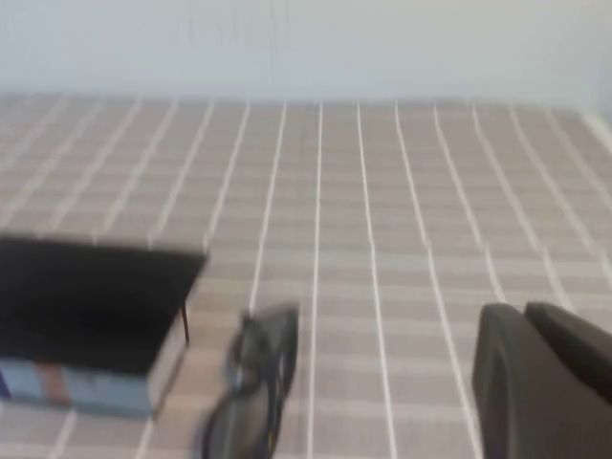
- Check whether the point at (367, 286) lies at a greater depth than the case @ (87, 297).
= yes
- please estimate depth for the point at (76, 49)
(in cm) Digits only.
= 75
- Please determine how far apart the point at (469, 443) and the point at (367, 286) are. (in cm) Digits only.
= 15
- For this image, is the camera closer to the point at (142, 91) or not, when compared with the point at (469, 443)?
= no
